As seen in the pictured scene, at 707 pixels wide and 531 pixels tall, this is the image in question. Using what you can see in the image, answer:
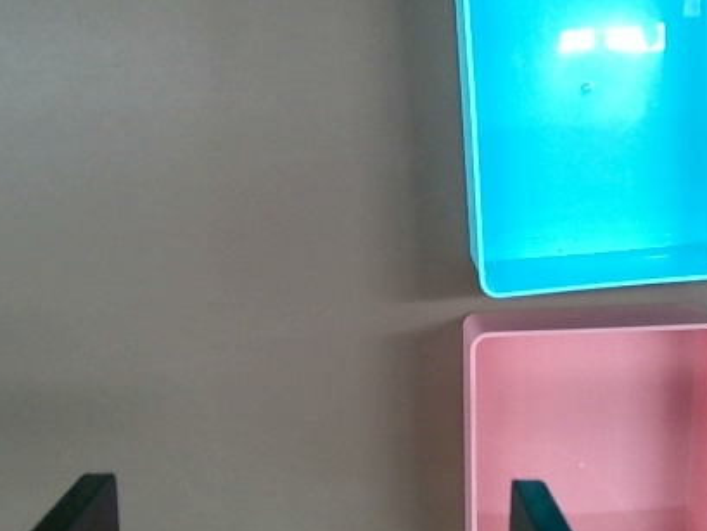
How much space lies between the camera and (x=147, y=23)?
22.97 inches

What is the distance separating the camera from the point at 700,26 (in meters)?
0.579

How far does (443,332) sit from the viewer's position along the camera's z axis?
62.8 centimetres

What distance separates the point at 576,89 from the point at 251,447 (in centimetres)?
45.0

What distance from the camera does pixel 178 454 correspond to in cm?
65.1

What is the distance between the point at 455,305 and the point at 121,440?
0.345m

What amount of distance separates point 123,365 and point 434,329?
0.969 feet

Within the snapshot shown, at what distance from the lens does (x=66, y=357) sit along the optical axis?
636 mm

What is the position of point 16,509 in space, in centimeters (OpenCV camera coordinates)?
(-33.1, 24.0, 66.3)

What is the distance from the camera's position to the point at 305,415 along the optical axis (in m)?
0.643

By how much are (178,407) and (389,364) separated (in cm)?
20.5

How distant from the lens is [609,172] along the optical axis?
1.978 ft

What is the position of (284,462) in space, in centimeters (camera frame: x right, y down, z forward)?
(-6.7, 19.0, 65.2)

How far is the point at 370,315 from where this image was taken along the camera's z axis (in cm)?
62.6

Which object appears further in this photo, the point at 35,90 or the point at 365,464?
the point at 365,464

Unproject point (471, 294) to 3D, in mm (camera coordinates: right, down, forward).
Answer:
(109, 27, 621)

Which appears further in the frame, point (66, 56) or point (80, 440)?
point (80, 440)

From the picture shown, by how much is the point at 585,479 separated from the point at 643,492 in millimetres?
60

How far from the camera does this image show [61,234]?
616 millimetres

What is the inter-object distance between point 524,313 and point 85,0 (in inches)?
18.95

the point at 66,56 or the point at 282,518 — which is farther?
the point at 282,518
